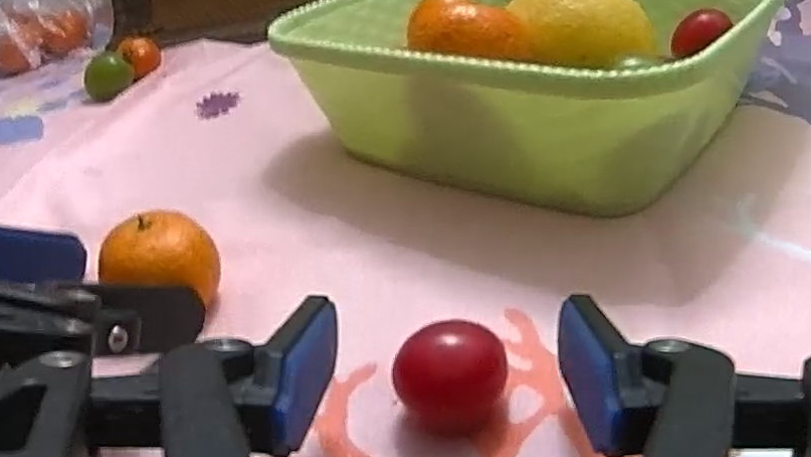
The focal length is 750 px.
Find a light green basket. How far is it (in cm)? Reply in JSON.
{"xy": [543, 155], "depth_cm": 22.3}
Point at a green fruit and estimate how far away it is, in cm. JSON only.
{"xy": [108, 77], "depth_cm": 40.1}
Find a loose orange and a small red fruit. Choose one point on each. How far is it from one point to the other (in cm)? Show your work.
Loose orange: at (161, 258), depth ≈ 19.5 cm
Small red fruit: at (449, 376), depth ≈ 15.3 cm
Gap across the image ≈ 8.1 cm
Depth gap = 19.5 - 15.3 = 4.2 cm
Total distance = √(gap across the image² + depth gap²) = √(8.1² + 4.2²) = 9.1 cm
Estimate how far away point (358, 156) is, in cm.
28.8
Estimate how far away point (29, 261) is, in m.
0.209
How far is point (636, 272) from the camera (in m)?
0.203
